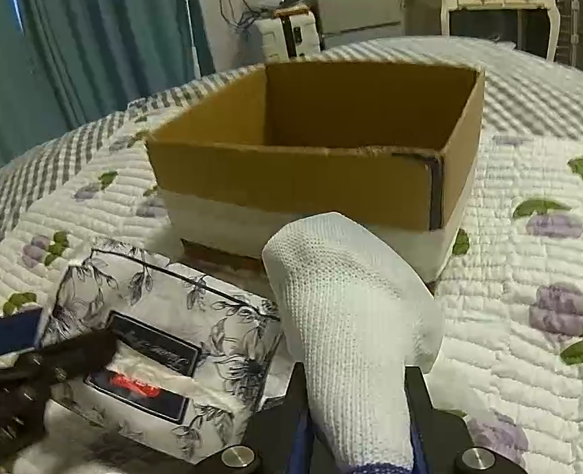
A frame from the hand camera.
Given the spot at <64, 182> and the spot at <148, 277>, the farther one from the lens is the spot at <64, 182>.
In camera coordinates, the spot at <133, 282> has a depth of 19.3 cm.
The camera is separated from the spot at <57, 205> by 48.6 cm.
The photo places the spot at <211, 185> at a depth of 28.5 cm.
Along the camera's viewing axis, the spot at <347, 442> is 7.6 cm out.
Measured point to point, the spot at <347, 442> and the spot at <133, 282> are 14.7 cm apart.
The range from the camera to the spot at <140, 26> is 199.2 cm.
